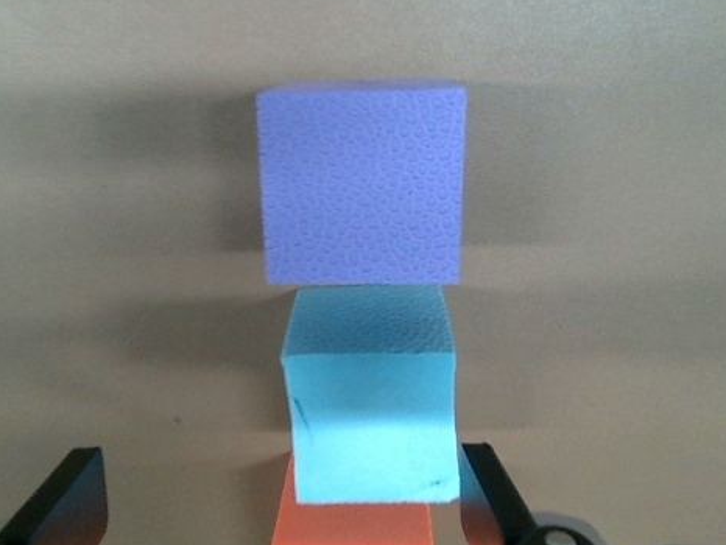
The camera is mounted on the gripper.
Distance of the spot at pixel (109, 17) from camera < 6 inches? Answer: Nope.
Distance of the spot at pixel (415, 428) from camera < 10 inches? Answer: Yep.
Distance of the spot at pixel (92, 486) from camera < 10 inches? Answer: Yep.
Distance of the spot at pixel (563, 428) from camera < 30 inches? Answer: Yep.
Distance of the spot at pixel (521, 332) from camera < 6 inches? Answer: Nope.
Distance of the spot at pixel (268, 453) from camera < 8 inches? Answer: Nope.
